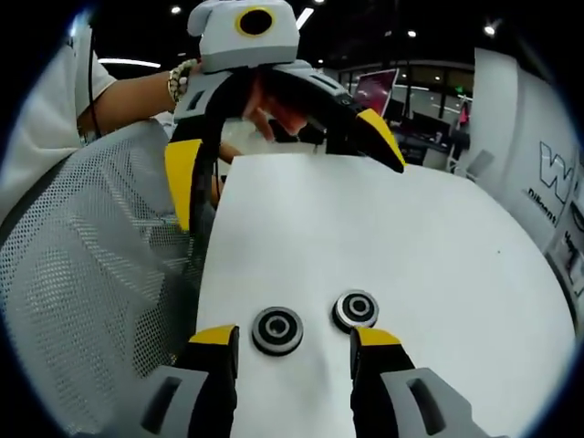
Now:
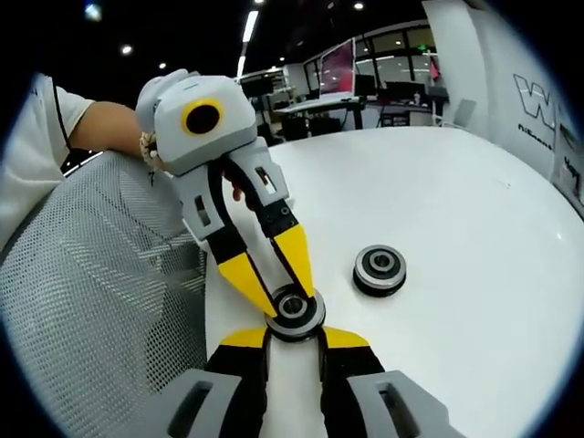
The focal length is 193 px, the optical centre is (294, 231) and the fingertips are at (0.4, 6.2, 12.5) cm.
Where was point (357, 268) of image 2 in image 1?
[337, 306]
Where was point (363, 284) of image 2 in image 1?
[339, 321]
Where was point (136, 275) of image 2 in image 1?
[139, 263]
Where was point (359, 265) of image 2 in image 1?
[340, 304]
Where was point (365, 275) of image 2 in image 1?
[342, 314]
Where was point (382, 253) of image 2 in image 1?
[362, 299]
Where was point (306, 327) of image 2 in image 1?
[285, 346]
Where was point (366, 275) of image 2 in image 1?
[343, 314]
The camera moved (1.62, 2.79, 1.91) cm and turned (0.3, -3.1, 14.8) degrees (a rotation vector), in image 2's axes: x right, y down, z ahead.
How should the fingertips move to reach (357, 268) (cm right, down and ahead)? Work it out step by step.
Same point in image 1: (337, 306)
Lens distortion: too large to triangulate
Estimated depth ≈ 14.1 cm
Right of the camera ≈ 4.8 cm
Down from the camera ≈ 2.9 cm
Offset = (right, down, depth) − fingertips = (4.8, 2.9, 14.1) − (0.4, 6.2, 12.5) = (4.4, -3.3, 1.6) cm
Would closing now pinch that exact spot? no
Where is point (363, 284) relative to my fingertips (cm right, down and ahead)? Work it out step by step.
Same point in image 1: (339, 321)
Lens distortion: too large to triangulate
Estimated depth ≈ 13.4 cm
Right of the camera ≈ 5.2 cm
Down from the camera ≈ 3.9 cm
Offset = (right, down, depth) − fingertips = (5.2, 3.9, 13.4) − (0.4, 6.2, 12.5) = (4.8, -2.3, 0.9) cm
Would closing now pinch that exact spot? no
